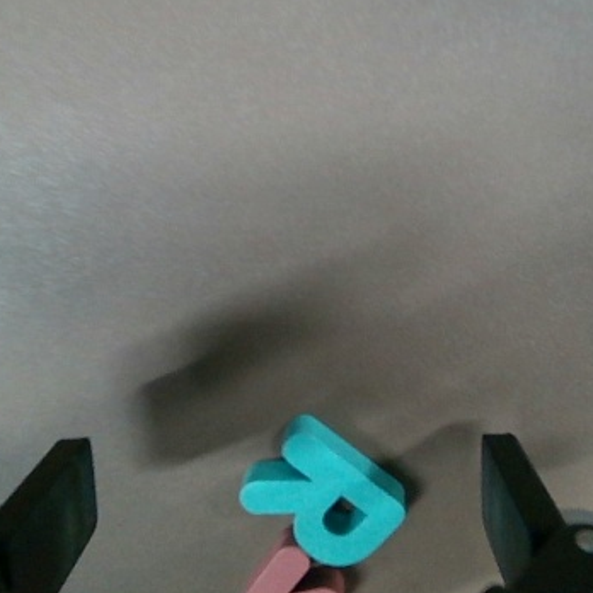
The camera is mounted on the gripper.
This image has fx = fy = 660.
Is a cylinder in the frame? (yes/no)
no

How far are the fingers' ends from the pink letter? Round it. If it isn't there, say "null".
~3 cm

